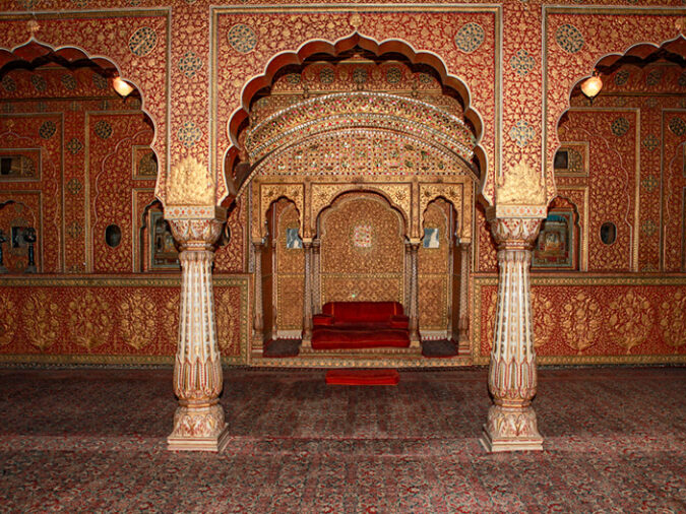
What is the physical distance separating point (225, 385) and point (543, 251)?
5.50 metres

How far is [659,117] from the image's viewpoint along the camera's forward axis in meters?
8.13

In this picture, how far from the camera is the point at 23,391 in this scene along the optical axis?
6735 millimetres

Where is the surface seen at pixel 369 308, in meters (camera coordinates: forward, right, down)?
(9.64, 0.48, 0.93)

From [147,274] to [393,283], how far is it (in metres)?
4.45

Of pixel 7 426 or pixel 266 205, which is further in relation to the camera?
pixel 266 205

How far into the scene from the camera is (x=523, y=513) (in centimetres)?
359

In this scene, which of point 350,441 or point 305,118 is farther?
point 305,118

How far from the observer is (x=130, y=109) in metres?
8.30

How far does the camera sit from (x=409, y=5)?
15.1 feet

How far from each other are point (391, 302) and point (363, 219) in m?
1.67

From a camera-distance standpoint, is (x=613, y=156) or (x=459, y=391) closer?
(x=459, y=391)

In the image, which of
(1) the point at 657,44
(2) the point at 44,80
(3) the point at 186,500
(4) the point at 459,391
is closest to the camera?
(3) the point at 186,500

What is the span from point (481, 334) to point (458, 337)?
640 mm

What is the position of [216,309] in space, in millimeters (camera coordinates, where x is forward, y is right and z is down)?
(8181, -1930, 802)

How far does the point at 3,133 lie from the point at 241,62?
5785 mm

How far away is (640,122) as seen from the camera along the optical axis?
813 centimetres

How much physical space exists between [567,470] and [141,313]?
6260 millimetres

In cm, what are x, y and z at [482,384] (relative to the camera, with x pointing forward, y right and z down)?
(702, 184, 169)

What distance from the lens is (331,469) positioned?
4.32m

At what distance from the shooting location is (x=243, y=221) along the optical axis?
27.7 ft

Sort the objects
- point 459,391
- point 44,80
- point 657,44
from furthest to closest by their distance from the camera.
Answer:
point 44,80 > point 459,391 > point 657,44

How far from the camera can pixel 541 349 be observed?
315 inches
